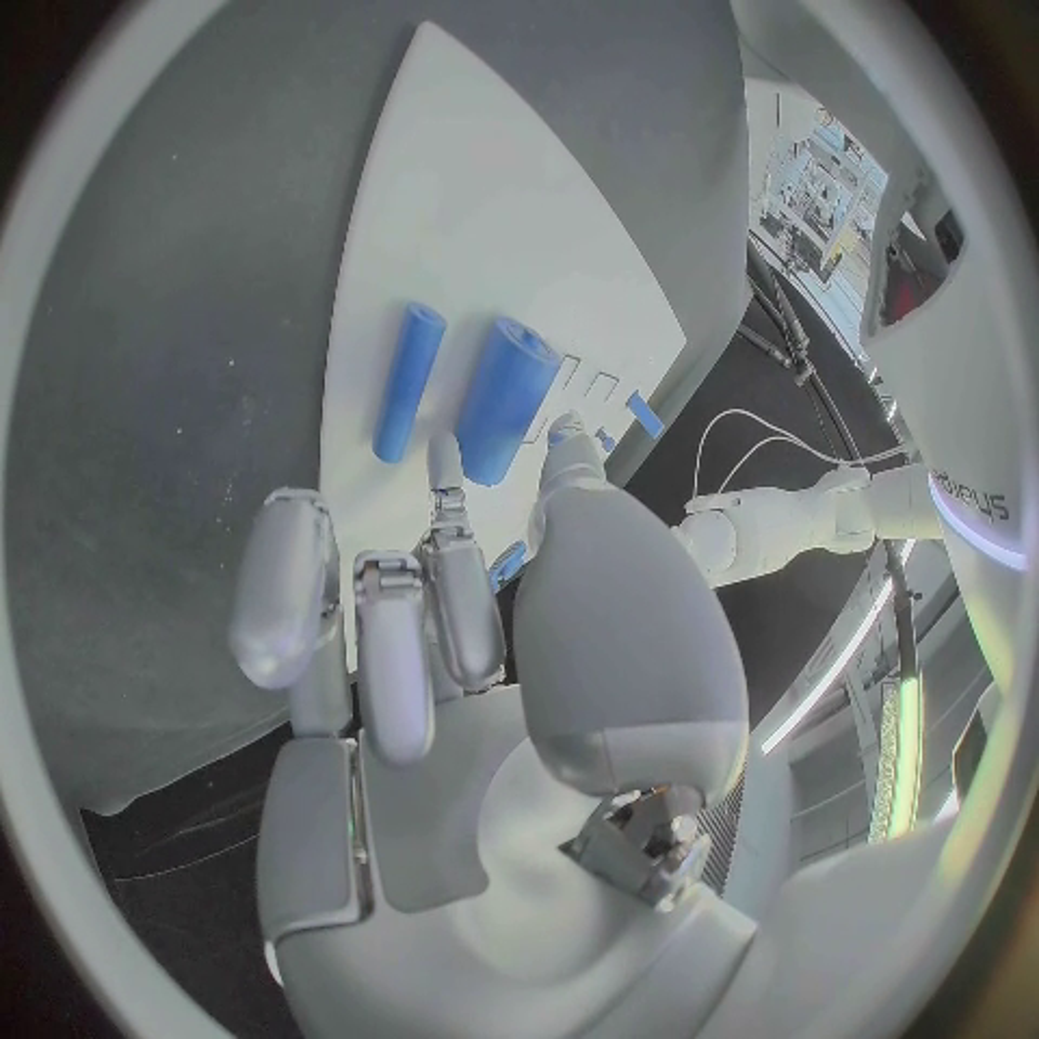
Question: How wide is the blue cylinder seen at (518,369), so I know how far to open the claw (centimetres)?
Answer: 3.0

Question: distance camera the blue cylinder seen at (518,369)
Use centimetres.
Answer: 11.1

